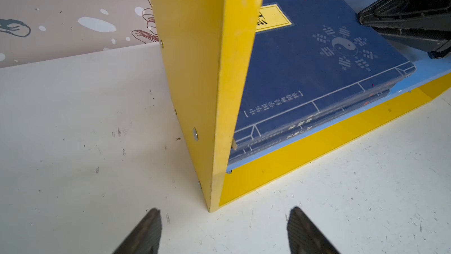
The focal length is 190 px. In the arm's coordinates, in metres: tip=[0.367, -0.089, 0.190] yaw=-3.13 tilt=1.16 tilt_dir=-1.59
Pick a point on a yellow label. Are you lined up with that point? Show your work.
Yellow label: at (273, 19)
Going straight down, the gripper lands at: (213, 252)
Error right in the image ≈ 0.052 m
Error up in the image ≈ 0.165 m
Image right, in the arm's axes = (cos(yaw), sin(yaw)) = (cos(-3.13), sin(-3.13)) = (-1.000, -0.012)
Image up, in the arm's axes = (-sin(yaw), cos(yaw)) = (0.012, -1.000)
Move = error right × image right + error up × image up = 0.052 × (-1.000, -0.012) + 0.165 × (0.012, -1.000) = (-0.050, -0.166) m
New position = tip + move = (0.367, -0.089) + (-0.050, -0.166) = (0.317, -0.255) m
Length of the move = √((-0.050)² + (-0.166)²) = 0.173 m
Lined up (within 0.02 m)? 0.173 ≥ 0.02, so no
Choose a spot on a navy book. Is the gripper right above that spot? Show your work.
Navy book: at (323, 63)
Going straight down, the gripper lands at: (213, 252)
Error right in the image ≈ 0.092 m
Error up in the image ≈ 0.114 m
Image right, in the arm's axes = (cos(yaw), sin(yaw)) = (cos(-3.13), sin(-3.13)) = (-1.000, -0.012)
Image up, in the arm's axes = (-sin(yaw), cos(yaw)) = (0.012, -1.000)
Move = error right × image right + error up × image up = 0.092 × (-1.000, -0.012) + 0.114 × (0.012, -1.000) = (-0.091, -0.115) m
New position = tip + move = (0.367, -0.089) + (-0.091, -0.115) = (0.276, -0.204) m
Length of the move = √((-0.091)² + (-0.115)²) = 0.147 m
Lined up (within 0.02 m)? 0.147 ≥ 0.02, so no
